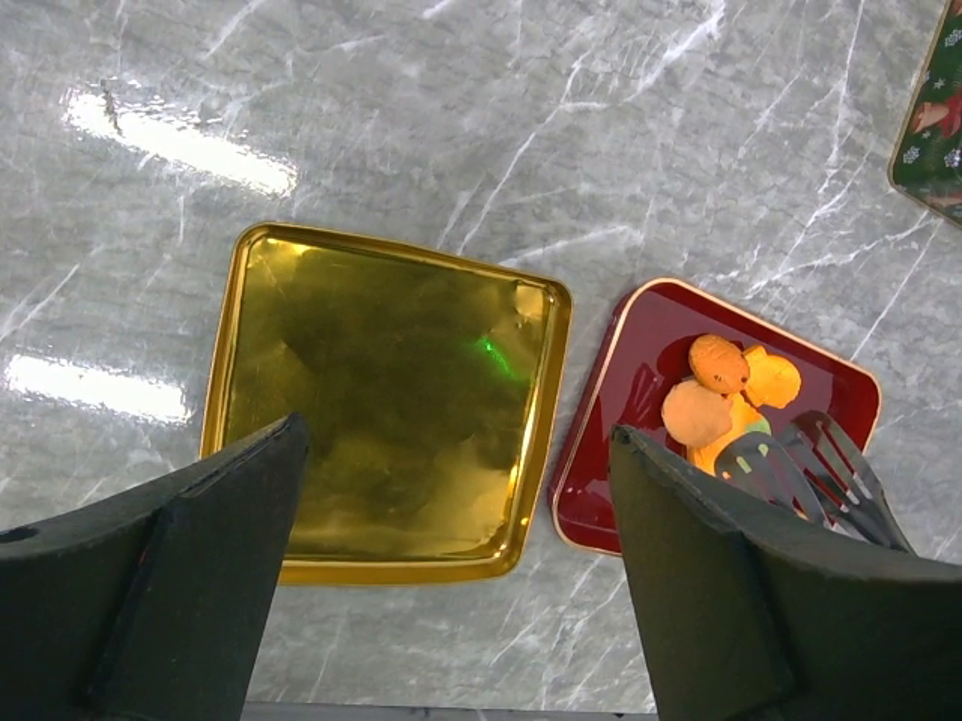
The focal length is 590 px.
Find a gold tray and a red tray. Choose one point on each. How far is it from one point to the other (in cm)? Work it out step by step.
Gold tray: pixel (384, 398), depth ≈ 30.8 cm
Red tray: pixel (592, 493), depth ≈ 36.4 cm
Difference across the image ≈ 13.5 cm
Depth difference = 36.4 - 30.8 = 5.6 cm
Straight-line distance = √(difference across the image² + depth difference²) = √(13.5² + 5.6²) = 14.6 cm
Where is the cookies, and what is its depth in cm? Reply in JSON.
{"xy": [719, 394], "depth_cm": 35.7}
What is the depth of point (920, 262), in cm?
44.0
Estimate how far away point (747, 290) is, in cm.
38.5
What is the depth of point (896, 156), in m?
0.410
